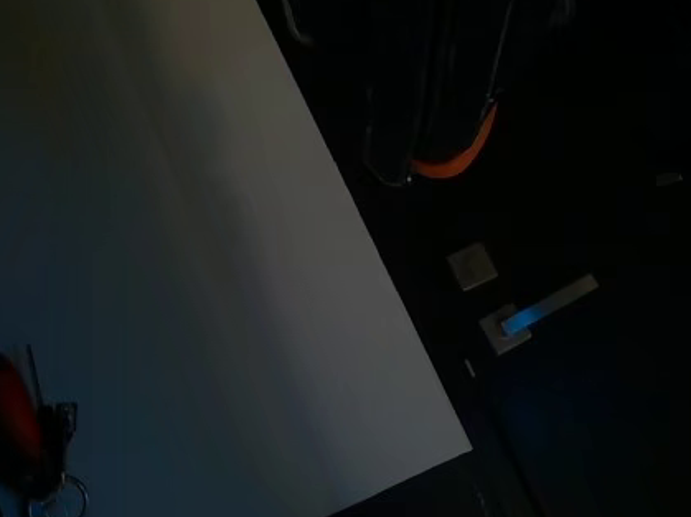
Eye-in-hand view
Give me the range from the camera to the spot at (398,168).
97 mm, roughly.

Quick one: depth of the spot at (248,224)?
It's about 894 mm away.

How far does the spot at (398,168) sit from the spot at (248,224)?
Approximately 810 mm.

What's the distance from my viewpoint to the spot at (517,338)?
Close to 848 mm.

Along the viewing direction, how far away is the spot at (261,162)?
Close to 901 mm.

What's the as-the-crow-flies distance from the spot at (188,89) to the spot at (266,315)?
Roughly 337 mm.

